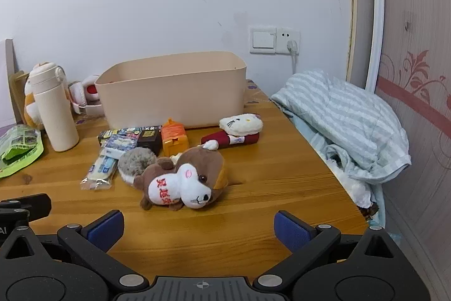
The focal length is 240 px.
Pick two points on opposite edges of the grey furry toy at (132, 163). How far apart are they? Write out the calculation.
Real size ~ 5.5 cm
Endpoints: (121, 175), (149, 149)
Apparent size = sqrt((149 - 121)**2 + (175 - 149)**2) = 38 px
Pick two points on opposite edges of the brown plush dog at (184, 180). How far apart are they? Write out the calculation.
Real size ~ 10.0 cm
Endpoints: (143, 194), (224, 168)
Apparent size = sqrt((224 - 143)**2 + (194 - 168)**2) = 85 px
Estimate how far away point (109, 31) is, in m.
0.580
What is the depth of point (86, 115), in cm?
56.7
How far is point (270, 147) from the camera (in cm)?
39.4
